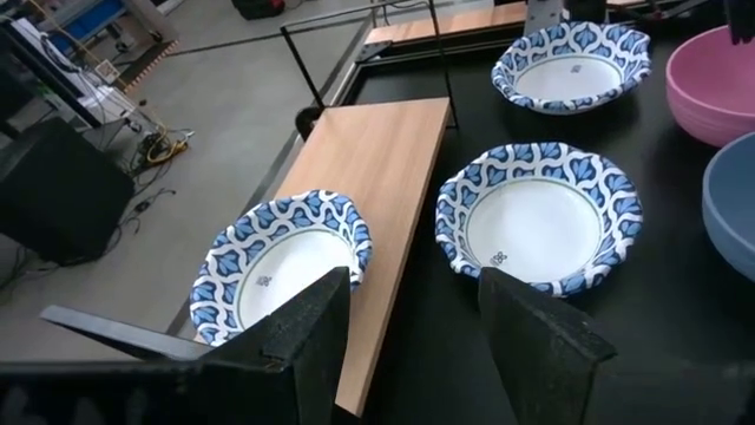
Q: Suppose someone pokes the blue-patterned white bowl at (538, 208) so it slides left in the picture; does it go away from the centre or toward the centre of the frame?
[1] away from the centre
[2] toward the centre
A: 2
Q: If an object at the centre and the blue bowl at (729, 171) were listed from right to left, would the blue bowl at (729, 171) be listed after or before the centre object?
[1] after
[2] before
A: 2
